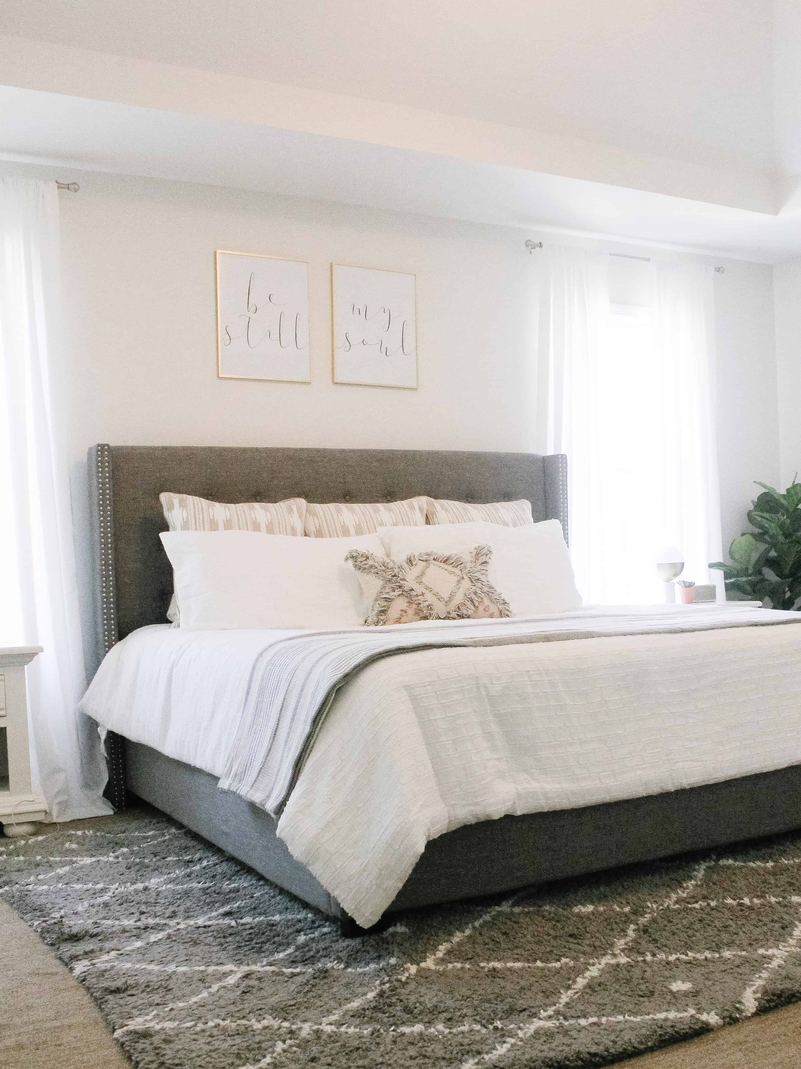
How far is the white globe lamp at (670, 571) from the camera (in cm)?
467.6
